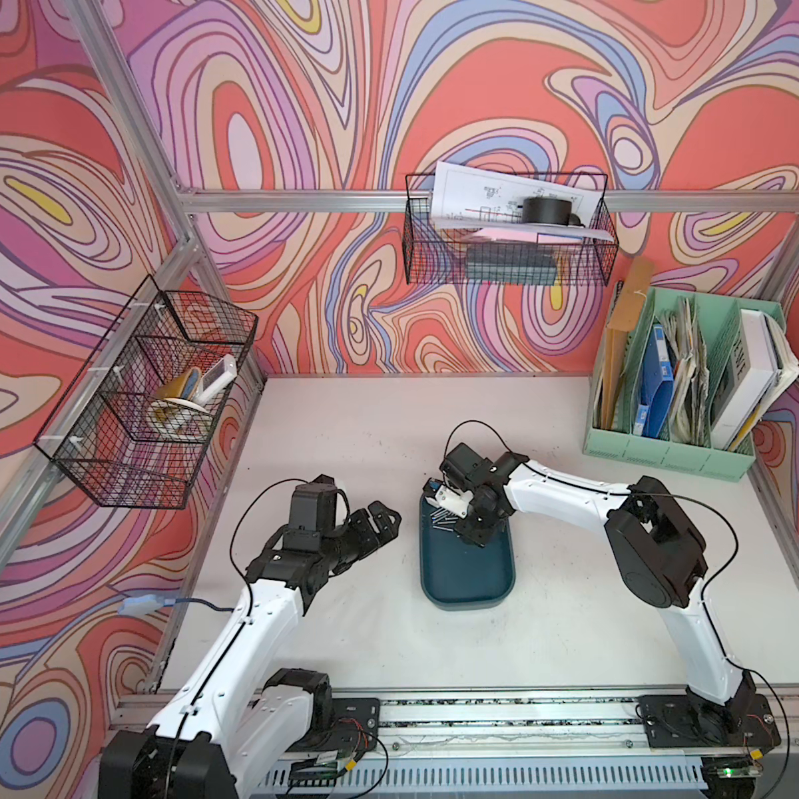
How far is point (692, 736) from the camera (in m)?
0.732
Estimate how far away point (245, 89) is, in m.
0.790
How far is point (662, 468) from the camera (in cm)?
104.3
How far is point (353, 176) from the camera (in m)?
0.901
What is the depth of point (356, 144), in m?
0.861
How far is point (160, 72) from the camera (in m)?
0.765
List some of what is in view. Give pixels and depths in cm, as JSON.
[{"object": "white paper sheets", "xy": [463, 197], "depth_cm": 87.4}, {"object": "green file organizer", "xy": [662, 380], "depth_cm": 91.8}, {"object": "tape rolls in basket", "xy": [194, 387], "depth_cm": 76.9}, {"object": "black tape roll", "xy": [550, 210], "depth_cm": 83.4}, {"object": "stack of magazines", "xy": [691, 401], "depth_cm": 95.0}, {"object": "blue folder", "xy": [660, 381], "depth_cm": 91.8}]
